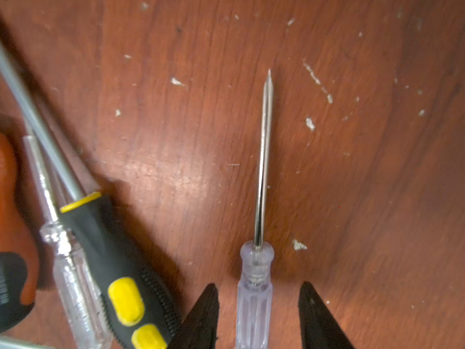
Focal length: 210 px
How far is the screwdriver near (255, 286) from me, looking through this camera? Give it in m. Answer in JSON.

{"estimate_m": 0.102}

